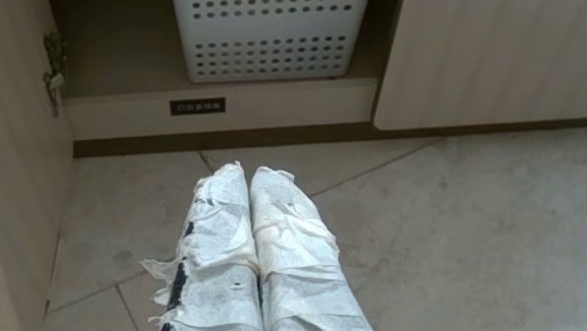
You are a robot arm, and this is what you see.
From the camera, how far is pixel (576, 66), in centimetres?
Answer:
roughly 86.8 cm
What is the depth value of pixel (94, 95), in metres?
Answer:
roughly 0.861 m
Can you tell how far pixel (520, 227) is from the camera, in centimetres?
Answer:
roughly 89.0 cm
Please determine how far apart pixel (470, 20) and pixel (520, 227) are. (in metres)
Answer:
roughly 0.280 m
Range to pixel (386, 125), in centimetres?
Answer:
roughly 90.7 cm
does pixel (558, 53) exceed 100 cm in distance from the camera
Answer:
no
